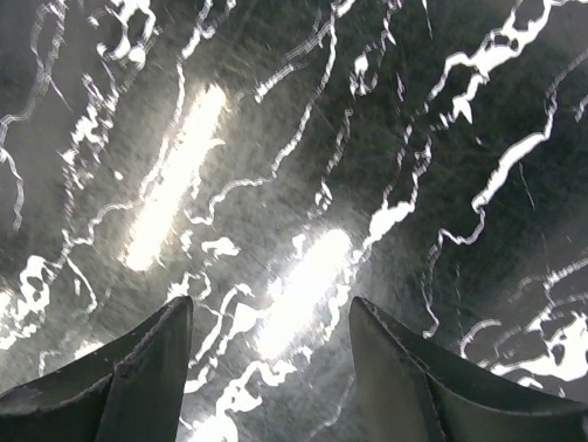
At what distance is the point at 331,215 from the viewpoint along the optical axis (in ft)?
0.882

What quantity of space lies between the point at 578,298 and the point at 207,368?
22.9 cm

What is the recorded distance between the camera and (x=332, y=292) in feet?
0.912

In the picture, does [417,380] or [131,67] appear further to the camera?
[131,67]

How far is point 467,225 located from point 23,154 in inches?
11.21

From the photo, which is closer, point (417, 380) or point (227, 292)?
point (417, 380)

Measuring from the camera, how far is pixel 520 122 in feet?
0.785

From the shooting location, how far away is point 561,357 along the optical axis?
0.848 feet

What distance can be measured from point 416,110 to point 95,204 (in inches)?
8.20

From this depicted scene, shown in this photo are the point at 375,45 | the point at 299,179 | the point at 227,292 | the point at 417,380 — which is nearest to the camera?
the point at 417,380

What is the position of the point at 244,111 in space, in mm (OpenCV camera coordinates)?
(-28, -63, 266)

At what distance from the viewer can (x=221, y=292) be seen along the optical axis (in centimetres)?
29.3

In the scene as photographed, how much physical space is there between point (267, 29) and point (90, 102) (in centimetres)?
12.0

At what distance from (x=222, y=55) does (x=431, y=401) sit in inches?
9.18

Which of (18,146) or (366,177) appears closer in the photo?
(366,177)

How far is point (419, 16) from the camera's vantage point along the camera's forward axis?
0.239 metres

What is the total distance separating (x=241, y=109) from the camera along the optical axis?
0.876 feet

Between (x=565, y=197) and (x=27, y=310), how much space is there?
0.359m

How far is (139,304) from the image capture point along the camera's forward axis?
0.308 m

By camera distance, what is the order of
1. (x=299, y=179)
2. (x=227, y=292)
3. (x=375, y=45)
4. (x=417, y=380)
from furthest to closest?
1. (x=227, y=292)
2. (x=299, y=179)
3. (x=375, y=45)
4. (x=417, y=380)

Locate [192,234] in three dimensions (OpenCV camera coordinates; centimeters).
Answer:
(-6.5, 0.9, 28.9)

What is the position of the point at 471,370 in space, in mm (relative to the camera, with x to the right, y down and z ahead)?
(34, 28, 87)

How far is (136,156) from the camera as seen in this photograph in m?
0.286
